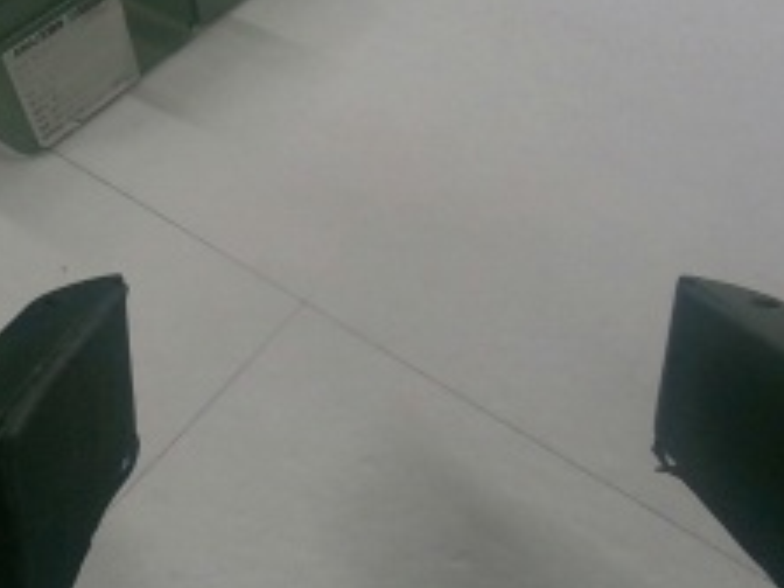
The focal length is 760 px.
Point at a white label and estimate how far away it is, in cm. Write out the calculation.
Position in the image: (71, 64)
Edge pixels: (23, 102), (123, 26)
Span in the image = sqrt((123 - 23)**2 + (102 - 26)**2) = 126 px
Physical span ~ 3.2 cm
Depth = focal length * physical span / span in the image = 760 * 3.2 / 126 = 19.3 cm
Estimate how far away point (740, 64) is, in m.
0.207
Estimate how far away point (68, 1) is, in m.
0.173
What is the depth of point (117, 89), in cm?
20.2
